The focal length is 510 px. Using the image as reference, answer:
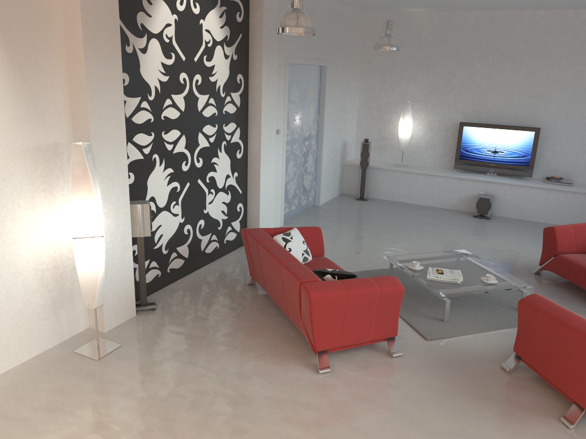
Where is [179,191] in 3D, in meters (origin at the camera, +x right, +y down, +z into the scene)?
(-1.26, -0.31, 5.62)

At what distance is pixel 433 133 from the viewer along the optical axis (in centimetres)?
984

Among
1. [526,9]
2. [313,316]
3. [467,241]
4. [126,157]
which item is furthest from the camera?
[526,9]

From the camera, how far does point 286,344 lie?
456 centimetres

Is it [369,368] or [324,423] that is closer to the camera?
[324,423]

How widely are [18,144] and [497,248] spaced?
6.21 meters

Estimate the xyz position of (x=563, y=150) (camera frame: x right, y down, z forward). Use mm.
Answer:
(4749, -1221, 8912)

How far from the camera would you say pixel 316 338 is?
417 centimetres

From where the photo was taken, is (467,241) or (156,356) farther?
(467,241)

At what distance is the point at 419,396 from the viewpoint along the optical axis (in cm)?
390

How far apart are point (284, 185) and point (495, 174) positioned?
13.5 ft

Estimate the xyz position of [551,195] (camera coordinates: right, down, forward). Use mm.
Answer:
(4396, -413, 8615)

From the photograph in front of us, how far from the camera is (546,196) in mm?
8662

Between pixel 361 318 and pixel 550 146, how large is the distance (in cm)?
651

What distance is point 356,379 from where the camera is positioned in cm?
409

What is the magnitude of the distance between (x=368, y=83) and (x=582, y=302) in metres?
6.04

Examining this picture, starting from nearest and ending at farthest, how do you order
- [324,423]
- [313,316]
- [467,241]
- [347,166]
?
[324,423]
[313,316]
[467,241]
[347,166]

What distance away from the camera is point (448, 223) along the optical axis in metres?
8.50

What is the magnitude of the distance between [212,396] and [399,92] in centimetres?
772

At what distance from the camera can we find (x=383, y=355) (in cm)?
446

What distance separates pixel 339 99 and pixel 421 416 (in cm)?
678

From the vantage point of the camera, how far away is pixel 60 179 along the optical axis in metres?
4.20

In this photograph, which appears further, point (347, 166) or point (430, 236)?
point (347, 166)
